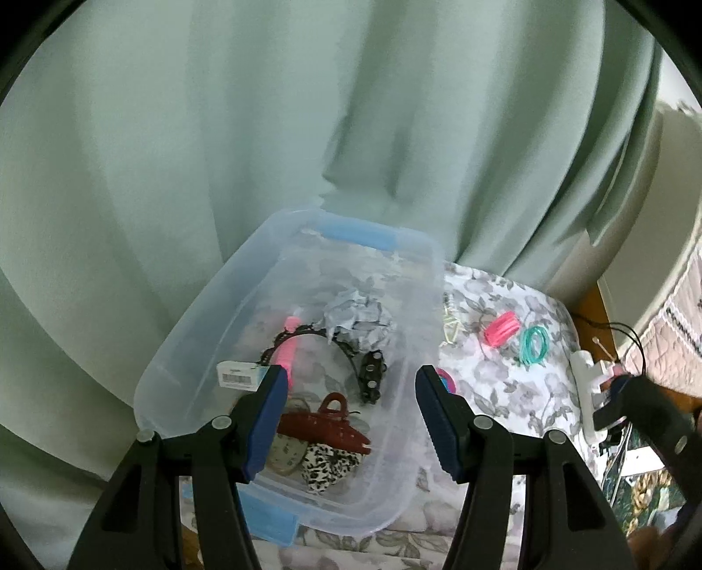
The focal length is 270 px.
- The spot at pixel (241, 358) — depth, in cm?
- About 35.2 cm from the camera.
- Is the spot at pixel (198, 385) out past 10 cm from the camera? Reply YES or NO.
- YES
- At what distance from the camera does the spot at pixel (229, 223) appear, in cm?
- Approximately 44.2 cm.
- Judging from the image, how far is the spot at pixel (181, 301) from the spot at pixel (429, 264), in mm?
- They're about 331 mm apart.
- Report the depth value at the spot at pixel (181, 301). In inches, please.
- 12.9 in.
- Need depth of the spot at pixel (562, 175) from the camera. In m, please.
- 0.286 m, roughly.
